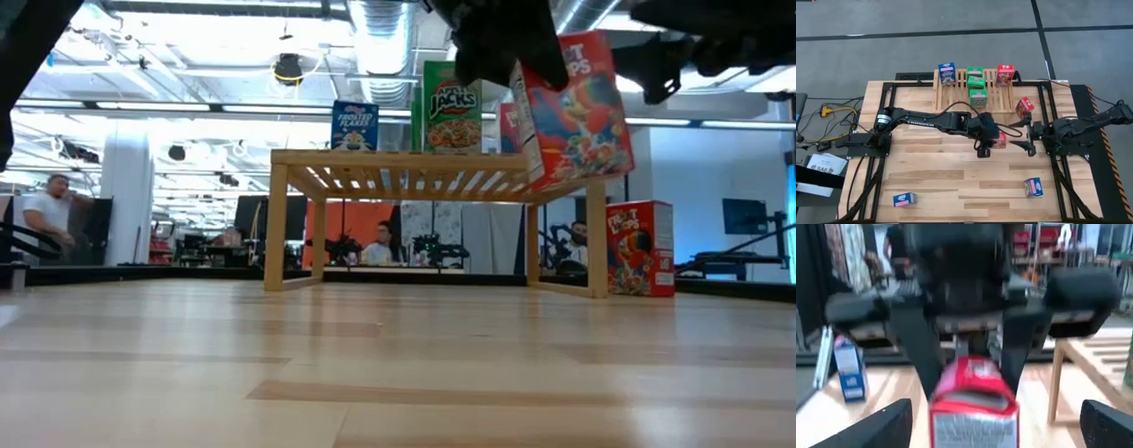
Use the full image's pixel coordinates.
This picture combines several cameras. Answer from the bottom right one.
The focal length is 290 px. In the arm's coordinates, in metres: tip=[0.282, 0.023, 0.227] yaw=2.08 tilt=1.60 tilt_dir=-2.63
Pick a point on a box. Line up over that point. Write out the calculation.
Box: at (973, 441)
Spot straight below the gripper: (999, 412)
Offset right in the image ~ -0.010 m
Offset up in the image ~ -0.012 m
Image right, in the arm's axes = (cos(yaw), sin(yaw)) = (cos(2.08), sin(2.08)) = (-0.487, 0.873)
Image up, in the arm's axes = (-sin(yaw), cos(yaw)) = (-0.873, -0.487)
Move = offset right * image right + offset up * image up = -0.010 * (-0.487, 0.873) + (-0.012) * (-0.873, -0.487) = (0.015, -0.003) m
New position = tip + move = (0.282, 0.023) + (0.015, -0.003) = (0.297, 0.020) m
Distance to move = sqrt(0.015**2 + (-0.003)**2) = 0.015 m
Lined up before the move (within 0.02 m)? 0.015 < 0.02, so yes
